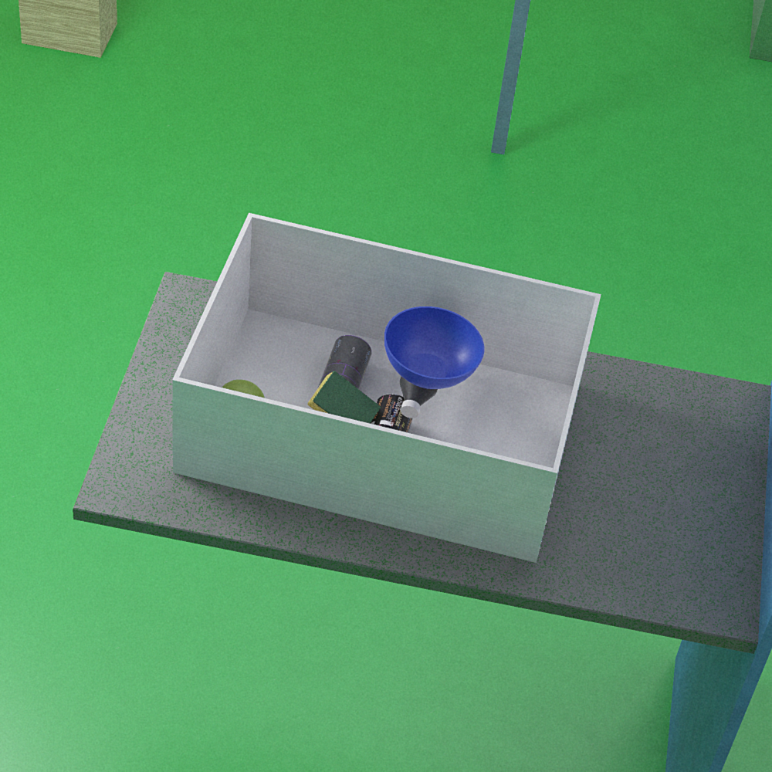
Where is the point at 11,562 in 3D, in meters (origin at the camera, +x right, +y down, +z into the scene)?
(-0.787, 0.370, 3.871)

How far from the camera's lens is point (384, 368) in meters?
3.161

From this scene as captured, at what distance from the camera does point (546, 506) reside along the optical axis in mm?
2806

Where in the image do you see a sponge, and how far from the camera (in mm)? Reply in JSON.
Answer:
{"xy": [343, 400], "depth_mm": 2978}

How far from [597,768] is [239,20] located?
99.17 inches

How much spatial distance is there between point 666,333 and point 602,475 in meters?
1.520

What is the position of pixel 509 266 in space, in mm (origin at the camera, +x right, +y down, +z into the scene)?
(310, -298, 4614)

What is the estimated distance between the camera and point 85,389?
4217 mm

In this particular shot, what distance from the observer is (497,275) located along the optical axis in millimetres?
3032

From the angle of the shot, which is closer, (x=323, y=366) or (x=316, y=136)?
(x=323, y=366)

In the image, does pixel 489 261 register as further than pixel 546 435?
Yes

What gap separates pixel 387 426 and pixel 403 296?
10.09 inches

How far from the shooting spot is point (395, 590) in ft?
12.810

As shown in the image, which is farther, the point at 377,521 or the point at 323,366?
the point at 323,366

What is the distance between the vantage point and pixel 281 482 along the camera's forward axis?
2921mm

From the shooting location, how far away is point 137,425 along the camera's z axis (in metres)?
3.031

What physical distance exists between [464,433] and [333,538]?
317 mm

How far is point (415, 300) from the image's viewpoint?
3117mm
